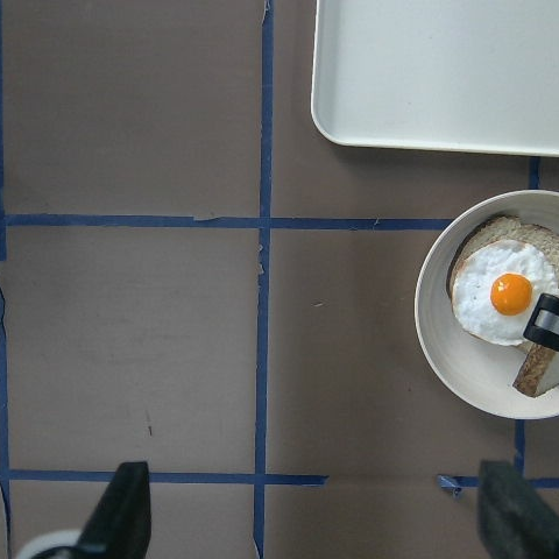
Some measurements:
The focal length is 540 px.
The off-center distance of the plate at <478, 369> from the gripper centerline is 17.6 cm to the right.
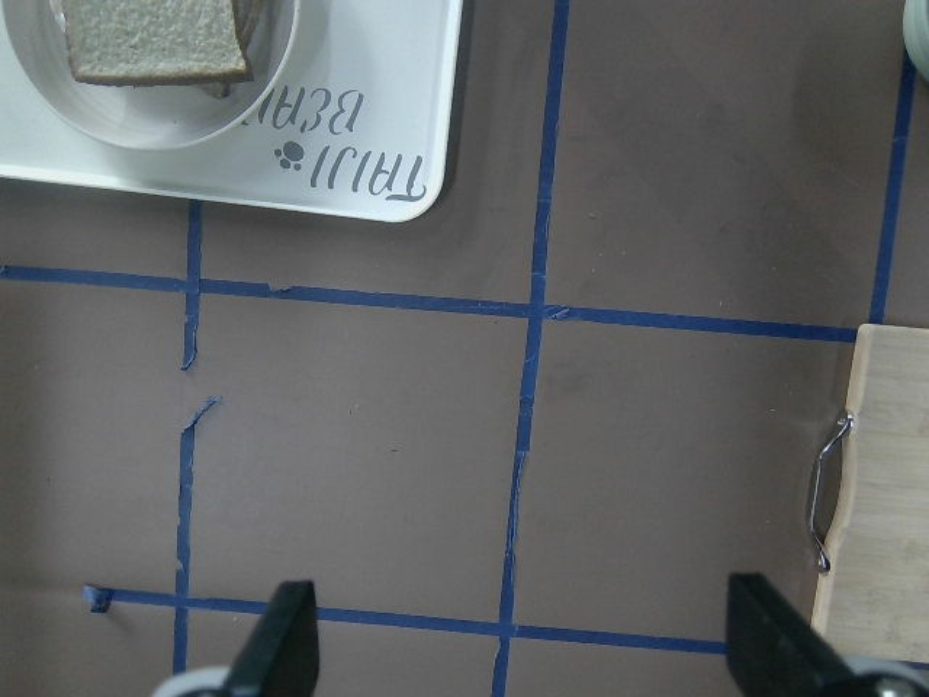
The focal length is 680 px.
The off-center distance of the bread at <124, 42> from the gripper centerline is 22.9 cm to the left.
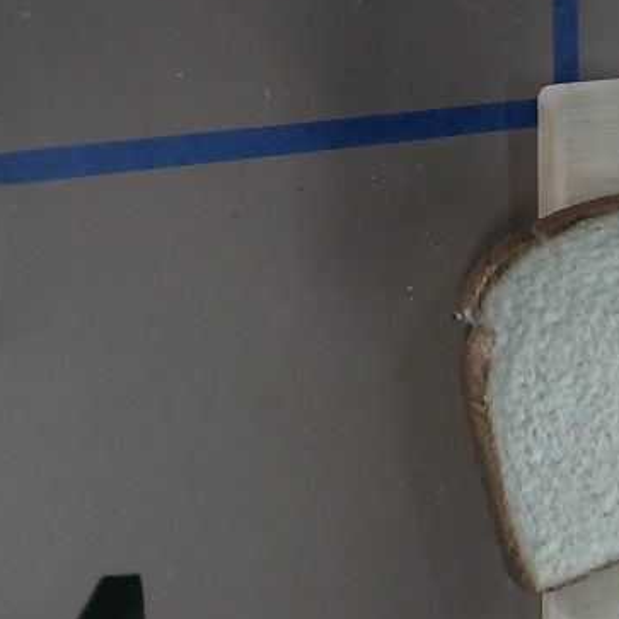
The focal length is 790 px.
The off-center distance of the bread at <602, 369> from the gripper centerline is 8.8 cm to the right.
